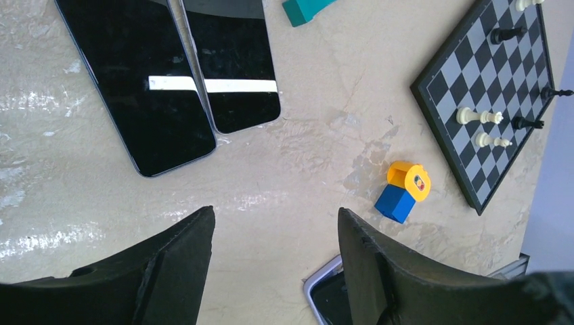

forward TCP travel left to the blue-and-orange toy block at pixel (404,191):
15.0 cm
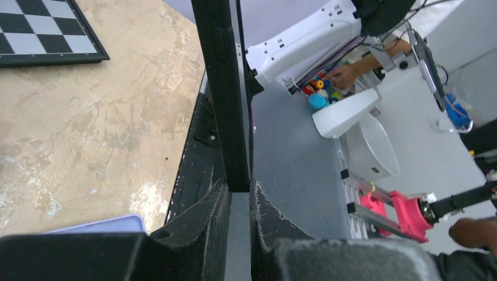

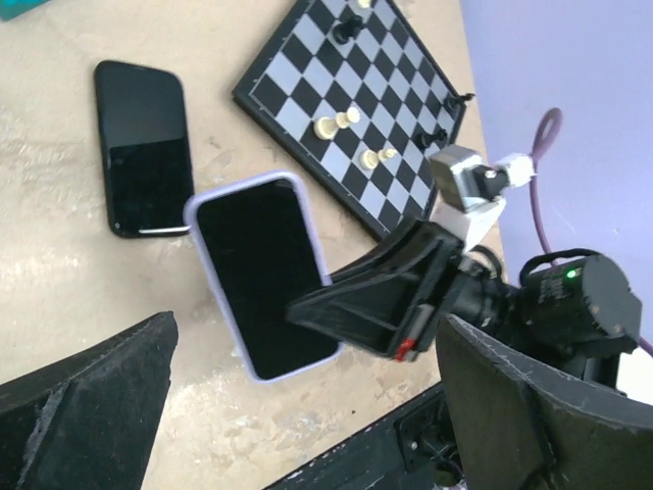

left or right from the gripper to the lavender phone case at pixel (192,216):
Left
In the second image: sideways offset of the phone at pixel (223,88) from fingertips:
0.4 cm left
